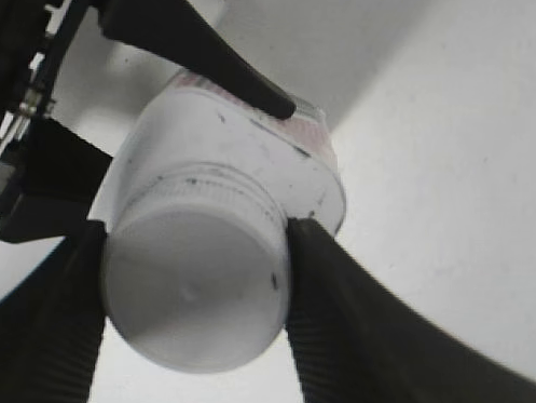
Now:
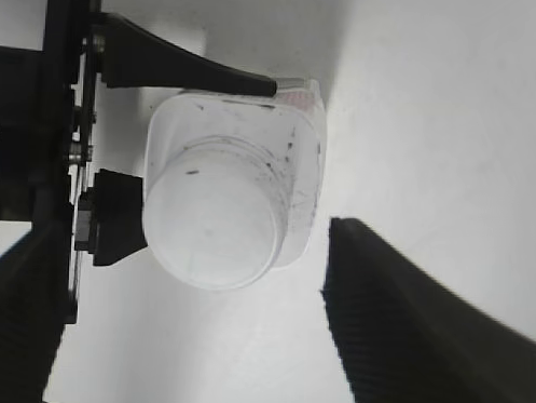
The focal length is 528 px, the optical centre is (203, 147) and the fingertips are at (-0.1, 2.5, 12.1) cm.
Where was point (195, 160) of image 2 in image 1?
[205, 202]
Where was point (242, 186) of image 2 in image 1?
[253, 257]
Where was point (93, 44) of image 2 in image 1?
out of view
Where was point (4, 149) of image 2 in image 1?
out of view
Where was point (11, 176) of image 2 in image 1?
out of view
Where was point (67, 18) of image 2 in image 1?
out of view
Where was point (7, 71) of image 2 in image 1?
out of view
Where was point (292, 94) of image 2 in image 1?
[307, 125]
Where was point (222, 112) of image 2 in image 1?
[247, 137]
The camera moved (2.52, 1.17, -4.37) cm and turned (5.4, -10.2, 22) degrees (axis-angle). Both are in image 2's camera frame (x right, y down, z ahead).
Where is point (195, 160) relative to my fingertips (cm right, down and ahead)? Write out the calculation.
Match in image 1: (205, 202)
Lens distortion: small
With the camera's turn undone = (205, 202) rotated by (-5.4, 10.2, -22) degrees = (330, 230)
Disparity in x = 330 − 195 = 135 px
Pixels from centre = 330 − 203 = 127 px
Depth = (focal length × move right − pixels from centre × move ahead) ÷ disparity = (528 × 2.52 − 127 × (-4.37)) ÷ 135 = (1330.56 − (-554.99)) ÷ 135 = 1885.55 ÷ 135 = 14.0 cm
Right of the camera = (x − centre x) × depth ÷ focal length = (195 − 203) × 14.0 ÷ 528 = -0.2 cm
Down from the camera = (y − centre y) × depth ÷ focal length = (160 − 147) × 14.0 ÷ 528 = 0.3 cm
Offset = (right, down, depth) − fingertips = (-0.2, 0.3, 14.0) − (-0.1, 2.5, 12.1) = (-0.1, -2.2, 1.9) cm
If I closed now, would that point be between the fingertips? no
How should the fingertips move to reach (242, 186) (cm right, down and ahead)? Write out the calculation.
Match in image 1: (253, 257)
Lens distortion: small
With the camera's turn undone = (253, 257) rotated by (-5.4, 10.2, -22) degrees = (401, 267)
Disparity in x = 401 − 242 = 159 px
Pixels from centre = 401 − 203 = 198 px
Depth = (focal length × move right − pixels from centre × move ahead) ÷ disparity = (528 × 2.52 − 198 × (-4.37)) ÷ 159 = (1330.56 − (-865.26)) ÷ 159 = 2195.82 ÷ 159 = 13.8 cm
Right of the camera = (x − centre x) × depth ÷ focal length = (242 − 203) × 13.8 ÷ 528 = 1.0 cm
Down from the camera = (y − centre y) × depth ÷ focal length = (186 − 147) × 13.8 ÷ 528 = 1.0 cm
Offset = (right, down, depth) − fingertips = (1.0, 1.0, 13.8) − (-0.1, 2.5, 12.1) = (1.1, -1.5, 1.7) cm
If I closed now, would that point be between the fingertips? no
